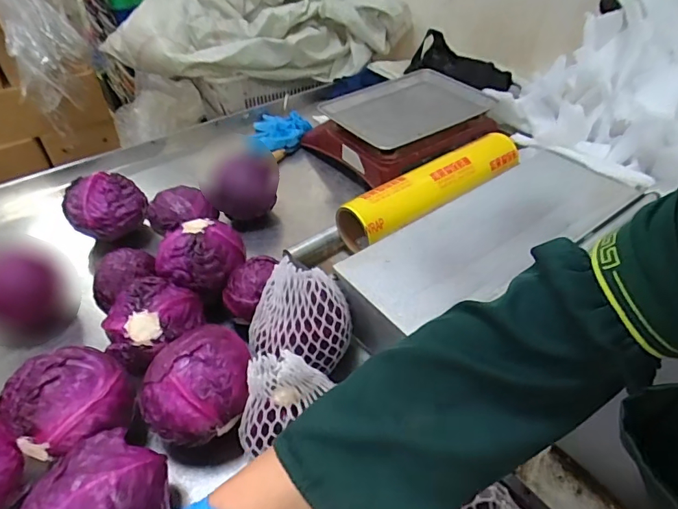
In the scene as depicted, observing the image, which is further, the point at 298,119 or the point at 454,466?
the point at 298,119

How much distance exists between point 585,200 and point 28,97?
1.594 metres

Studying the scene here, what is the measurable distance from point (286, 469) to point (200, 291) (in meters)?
0.381

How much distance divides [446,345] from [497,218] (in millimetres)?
405

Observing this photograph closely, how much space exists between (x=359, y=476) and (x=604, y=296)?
197mm

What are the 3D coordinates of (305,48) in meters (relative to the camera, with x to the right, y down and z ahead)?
(-0.108, -0.657, 1.474)

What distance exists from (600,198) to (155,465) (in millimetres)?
733

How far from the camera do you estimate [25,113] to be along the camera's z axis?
1.490 m

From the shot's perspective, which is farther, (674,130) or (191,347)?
(674,130)

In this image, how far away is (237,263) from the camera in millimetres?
691

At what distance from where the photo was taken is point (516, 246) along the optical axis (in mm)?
641

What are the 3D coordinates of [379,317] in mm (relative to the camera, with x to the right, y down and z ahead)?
(51, 78, 573)

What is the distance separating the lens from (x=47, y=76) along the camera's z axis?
4.711 feet

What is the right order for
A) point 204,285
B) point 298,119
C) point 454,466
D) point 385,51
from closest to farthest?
point 454,466
point 204,285
point 298,119
point 385,51

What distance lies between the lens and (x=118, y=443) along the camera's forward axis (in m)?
0.452

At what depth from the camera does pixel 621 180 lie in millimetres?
797

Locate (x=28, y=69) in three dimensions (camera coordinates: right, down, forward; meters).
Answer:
(-0.933, -0.558, 1.391)

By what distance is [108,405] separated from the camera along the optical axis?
19.90 inches

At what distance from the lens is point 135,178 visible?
1050 millimetres

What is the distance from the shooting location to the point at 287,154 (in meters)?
1.094

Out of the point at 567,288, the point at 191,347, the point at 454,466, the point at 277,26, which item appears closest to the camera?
the point at 567,288

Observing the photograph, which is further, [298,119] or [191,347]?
[298,119]

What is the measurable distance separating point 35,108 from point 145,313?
1289mm
